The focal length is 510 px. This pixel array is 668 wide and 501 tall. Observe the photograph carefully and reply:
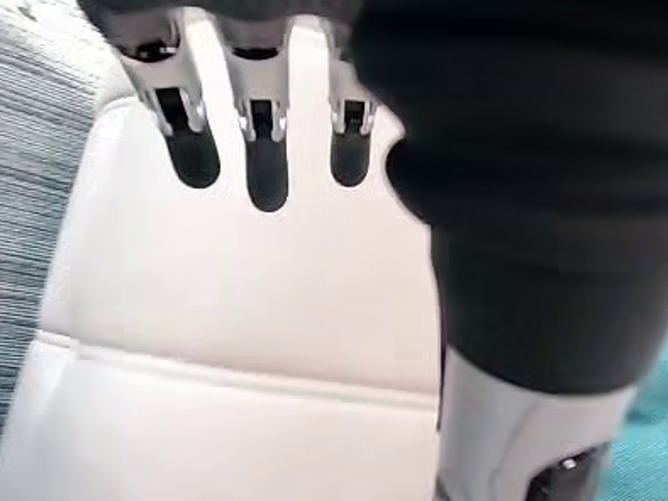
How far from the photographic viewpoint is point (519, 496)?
0.228 ft

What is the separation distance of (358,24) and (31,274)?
587 mm

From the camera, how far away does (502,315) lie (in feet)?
0.20

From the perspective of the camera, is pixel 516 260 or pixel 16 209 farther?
pixel 16 209

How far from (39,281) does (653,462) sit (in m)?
0.58

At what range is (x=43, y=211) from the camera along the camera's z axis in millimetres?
565

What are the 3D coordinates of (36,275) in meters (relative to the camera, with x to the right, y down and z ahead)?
(-0.315, 0.028, 0.554)

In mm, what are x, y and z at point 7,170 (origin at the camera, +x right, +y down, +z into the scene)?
(-340, -81, 555)

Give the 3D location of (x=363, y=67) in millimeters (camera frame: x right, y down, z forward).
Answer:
(4, -22, 64)

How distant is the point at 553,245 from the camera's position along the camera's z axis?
55 millimetres

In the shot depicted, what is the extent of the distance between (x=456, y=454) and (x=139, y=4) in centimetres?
7.7

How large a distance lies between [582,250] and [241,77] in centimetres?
11.4

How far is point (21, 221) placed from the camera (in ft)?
1.82

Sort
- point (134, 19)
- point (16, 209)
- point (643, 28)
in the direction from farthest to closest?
point (16, 209), point (134, 19), point (643, 28)

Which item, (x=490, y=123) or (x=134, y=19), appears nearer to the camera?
(x=490, y=123)

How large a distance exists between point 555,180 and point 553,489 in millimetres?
44

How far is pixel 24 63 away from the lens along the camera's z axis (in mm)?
578

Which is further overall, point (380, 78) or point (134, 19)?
point (134, 19)

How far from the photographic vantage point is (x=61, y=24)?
603mm

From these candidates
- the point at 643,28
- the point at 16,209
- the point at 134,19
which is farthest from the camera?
the point at 16,209

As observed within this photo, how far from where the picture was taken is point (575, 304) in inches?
2.23

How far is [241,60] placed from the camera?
0.14 meters
